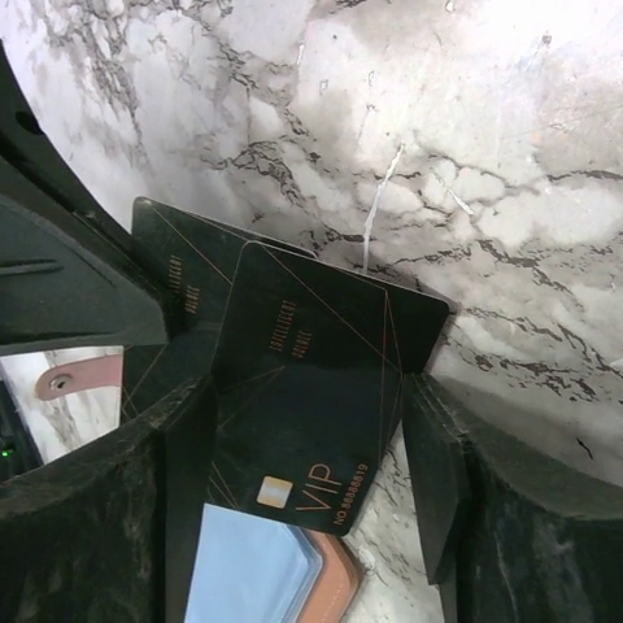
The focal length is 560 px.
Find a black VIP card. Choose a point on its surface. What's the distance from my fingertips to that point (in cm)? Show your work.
Where the fingertips would meet: pixel (311, 385), depth ≈ 14.9 cm
Black VIP card: pixel (327, 331), depth ≈ 14.7 cm
Forward = object depth − fingertip depth = 14.7 − 14.9 = -0.2 cm
Right of the fingertips ≈ 0.4 cm
Down from the fingertips ≈ -1.4 cm
Total distance = √(forward² + right² + down²) = √((-0.2)² + 0.4² + (-1.4)²) = 1.5 cm
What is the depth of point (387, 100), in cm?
15.6
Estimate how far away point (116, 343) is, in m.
0.16
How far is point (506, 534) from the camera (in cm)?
7.1
